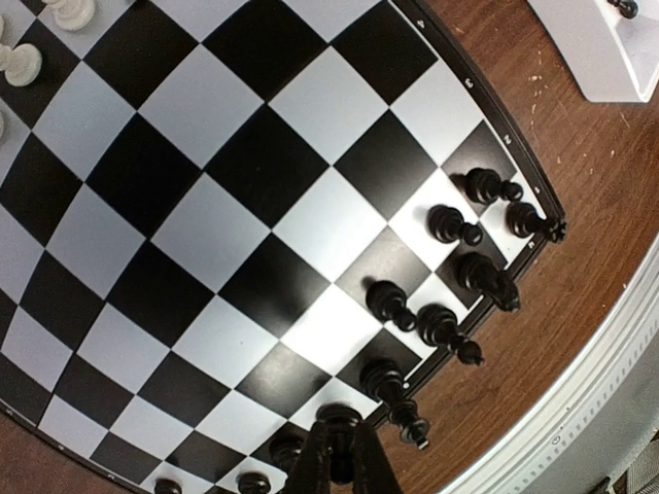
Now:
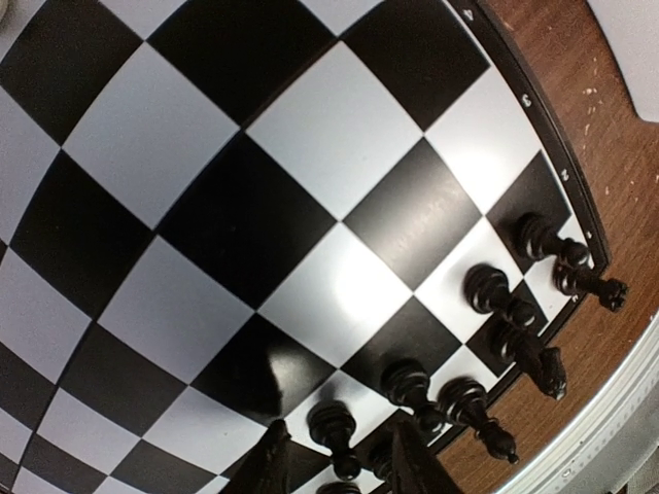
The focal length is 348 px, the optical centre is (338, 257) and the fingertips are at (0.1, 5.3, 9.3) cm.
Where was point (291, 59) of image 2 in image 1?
[297, 57]
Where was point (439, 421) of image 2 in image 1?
[412, 321]
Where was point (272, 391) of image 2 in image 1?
[281, 302]
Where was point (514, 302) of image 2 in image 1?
[464, 226]
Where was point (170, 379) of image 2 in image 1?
[201, 289]
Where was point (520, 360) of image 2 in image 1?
[481, 285]
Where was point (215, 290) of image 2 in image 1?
[243, 214]
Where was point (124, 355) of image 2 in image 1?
[166, 269]
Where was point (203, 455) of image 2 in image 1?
[222, 365]
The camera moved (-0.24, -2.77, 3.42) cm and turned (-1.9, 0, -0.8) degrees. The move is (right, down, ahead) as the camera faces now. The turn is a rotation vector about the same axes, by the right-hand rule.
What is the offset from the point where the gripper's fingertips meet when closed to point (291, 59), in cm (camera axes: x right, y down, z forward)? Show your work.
In image 1: (297, 57)
Lens distortion: too large to triangulate
Depth by eye ≈ 7.0 cm
Right of the camera ≈ -1.1 cm
Down from the camera ≈ -4.5 cm
Offset = (right, down, depth) - fingertips = (-1.1, -4.5, 7.0) - (0.1, 5.3, 9.3) = (-1.2, -9.8, -2.3) cm
Is that point where the fingertips would close? no
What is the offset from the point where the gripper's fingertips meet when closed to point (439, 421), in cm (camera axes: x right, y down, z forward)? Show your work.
In image 1: (412, 321)
Lens distortion: too large to triangulate
Depth by eye ≈ 8.9 cm
Right of the camera ≈ 2.9 cm
Down from the camera ≈ 4.7 cm
Offset = (right, down, depth) - fingertips = (2.9, 4.7, 8.9) - (0.1, 5.3, 9.3) = (2.8, -0.6, -0.4) cm
Is that point where the fingertips would close? maybe
